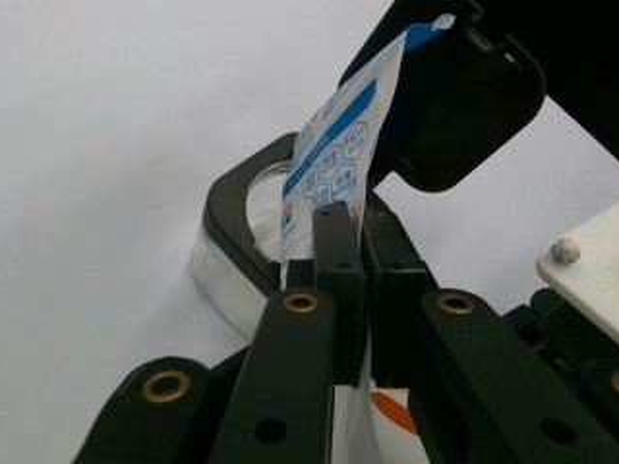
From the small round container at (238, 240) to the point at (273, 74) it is 20.4 cm.
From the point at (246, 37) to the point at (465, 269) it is 25.0 cm.
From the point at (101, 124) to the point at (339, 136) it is 18.8 cm.
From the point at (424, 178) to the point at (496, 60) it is 5.8 cm.
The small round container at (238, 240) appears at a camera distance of 17.0 cm.
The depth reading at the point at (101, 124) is 26.0 cm.
